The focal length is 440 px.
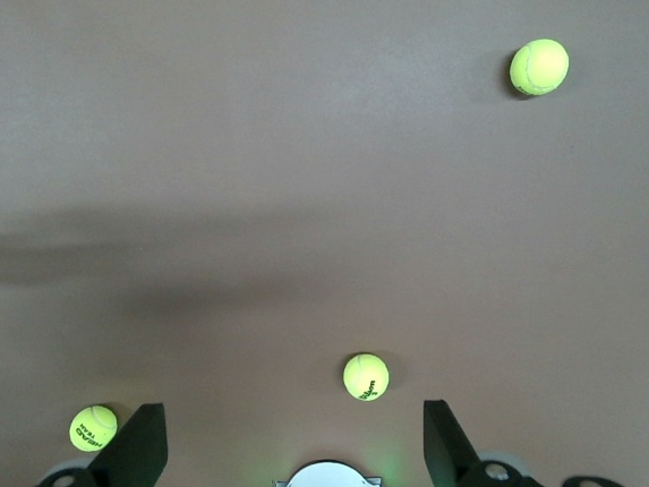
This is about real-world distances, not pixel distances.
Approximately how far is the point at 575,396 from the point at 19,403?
92.0 centimetres

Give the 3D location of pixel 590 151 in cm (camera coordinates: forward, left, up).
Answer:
(60.5, -37.0, 12.8)

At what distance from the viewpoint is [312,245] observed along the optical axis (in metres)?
0.648

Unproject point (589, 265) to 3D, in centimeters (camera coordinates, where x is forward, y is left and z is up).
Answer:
(64.4, -39.3, -3.3)

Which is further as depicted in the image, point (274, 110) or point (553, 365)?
point (553, 365)

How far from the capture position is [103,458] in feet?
0.383

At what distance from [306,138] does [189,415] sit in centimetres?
48.9

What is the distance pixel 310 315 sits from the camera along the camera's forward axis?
2.215 feet

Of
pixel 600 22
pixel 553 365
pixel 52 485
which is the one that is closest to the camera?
pixel 52 485

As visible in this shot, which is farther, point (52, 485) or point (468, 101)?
point (468, 101)

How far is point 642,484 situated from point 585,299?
363 mm

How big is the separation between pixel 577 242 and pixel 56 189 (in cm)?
76.7

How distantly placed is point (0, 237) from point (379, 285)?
0.579 metres

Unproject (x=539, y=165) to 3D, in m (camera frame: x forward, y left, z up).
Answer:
(0.612, -0.301, 0.109)

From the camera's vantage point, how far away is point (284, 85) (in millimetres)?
595

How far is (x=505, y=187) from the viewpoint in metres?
0.621

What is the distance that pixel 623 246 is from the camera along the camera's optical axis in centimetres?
63.6

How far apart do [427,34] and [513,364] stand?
0.505 m

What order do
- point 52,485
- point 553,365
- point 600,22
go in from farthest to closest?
1. point 553,365
2. point 600,22
3. point 52,485

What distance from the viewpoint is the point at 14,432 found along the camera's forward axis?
742 millimetres

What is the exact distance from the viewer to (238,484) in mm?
755

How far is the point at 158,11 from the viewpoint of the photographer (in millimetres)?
577
